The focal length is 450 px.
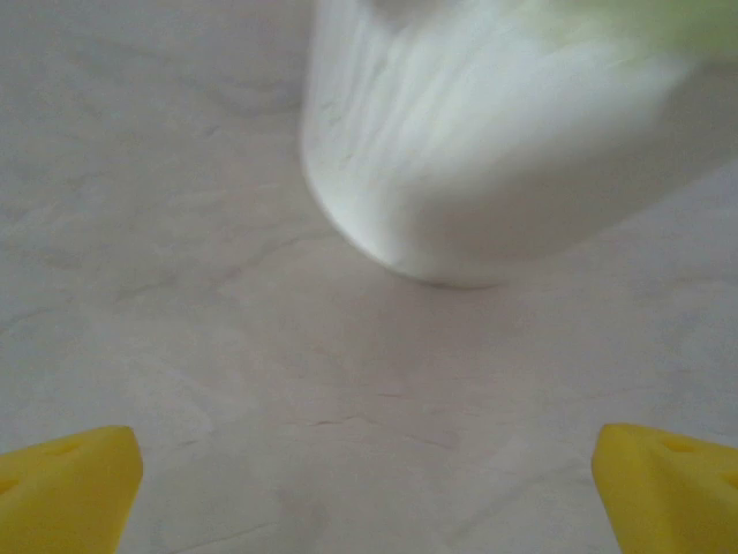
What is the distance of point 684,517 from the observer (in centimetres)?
6.9

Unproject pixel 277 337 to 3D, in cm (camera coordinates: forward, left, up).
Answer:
(26.8, 5.0, -3.5)

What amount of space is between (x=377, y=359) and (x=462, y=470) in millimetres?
82

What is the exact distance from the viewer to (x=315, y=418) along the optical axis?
25.6 centimetres

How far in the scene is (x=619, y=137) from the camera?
0.518 feet

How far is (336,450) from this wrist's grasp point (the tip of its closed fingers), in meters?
0.172

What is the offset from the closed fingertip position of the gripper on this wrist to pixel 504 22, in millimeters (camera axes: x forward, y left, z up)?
(40, -41, 111)

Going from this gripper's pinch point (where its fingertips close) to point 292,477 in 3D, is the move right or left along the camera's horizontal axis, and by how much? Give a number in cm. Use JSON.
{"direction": "left", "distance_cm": 3.8}

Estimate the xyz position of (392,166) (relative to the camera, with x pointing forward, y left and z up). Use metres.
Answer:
(0.222, -0.015, 0.055)

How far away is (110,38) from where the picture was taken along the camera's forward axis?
1.038 ft

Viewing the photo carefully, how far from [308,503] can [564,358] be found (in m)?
0.199

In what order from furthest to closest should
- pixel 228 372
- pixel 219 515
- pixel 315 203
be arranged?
pixel 315 203 > pixel 228 372 > pixel 219 515

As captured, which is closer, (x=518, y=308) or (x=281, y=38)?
(x=518, y=308)

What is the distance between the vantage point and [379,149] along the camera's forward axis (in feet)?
0.722

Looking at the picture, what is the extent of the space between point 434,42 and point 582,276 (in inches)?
10.14

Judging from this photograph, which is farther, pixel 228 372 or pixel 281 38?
pixel 281 38

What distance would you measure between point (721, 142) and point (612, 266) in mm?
223

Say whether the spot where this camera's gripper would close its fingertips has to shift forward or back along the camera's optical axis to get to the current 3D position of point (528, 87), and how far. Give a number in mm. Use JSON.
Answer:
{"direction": "forward", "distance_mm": 57}

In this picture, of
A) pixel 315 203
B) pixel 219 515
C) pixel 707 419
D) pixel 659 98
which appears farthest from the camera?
pixel 707 419

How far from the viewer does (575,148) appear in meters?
0.167

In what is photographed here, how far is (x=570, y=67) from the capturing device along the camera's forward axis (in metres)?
0.136

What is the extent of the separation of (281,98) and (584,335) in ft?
0.932

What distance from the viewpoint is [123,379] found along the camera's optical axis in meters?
0.237

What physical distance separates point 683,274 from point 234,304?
14.59 inches

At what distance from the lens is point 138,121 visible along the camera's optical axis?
297 millimetres

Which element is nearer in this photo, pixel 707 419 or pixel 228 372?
pixel 228 372

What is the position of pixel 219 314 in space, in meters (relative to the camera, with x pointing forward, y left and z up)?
(0.264, 0.083, -0.021)
